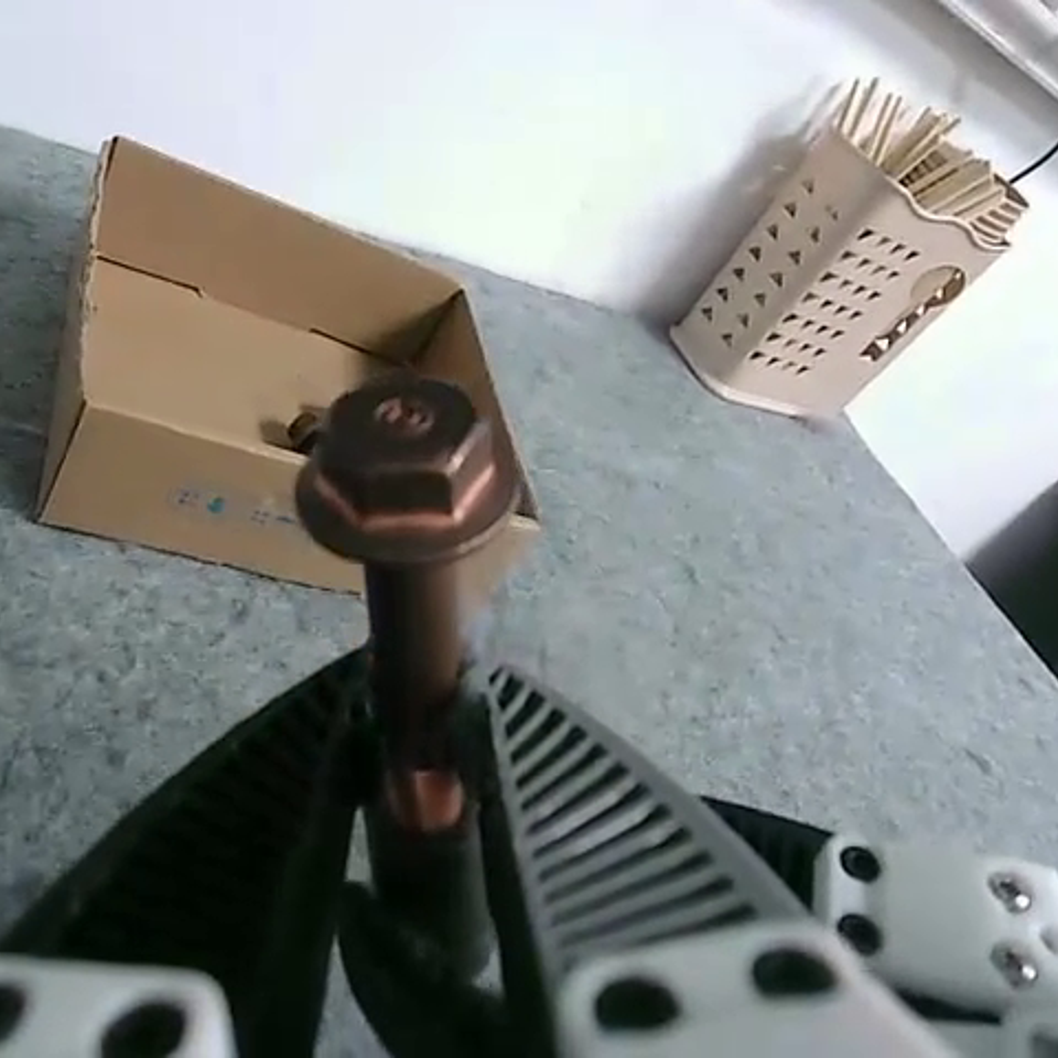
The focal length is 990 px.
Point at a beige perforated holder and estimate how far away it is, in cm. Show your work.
Position in the image: (851, 274)
Edge pixels: (752, 404), (909, 196)
Size in the image = √((909 − 752)² + (404 − 196)²) = 261 px
Real size ≈ 15.0 cm
Distance from the camera = focal length × real size ÷ size in the image = 990 × 15.0 ÷ 261 = 56.9 cm
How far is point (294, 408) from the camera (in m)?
0.389
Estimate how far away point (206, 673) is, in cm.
28.3
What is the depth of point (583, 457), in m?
0.486
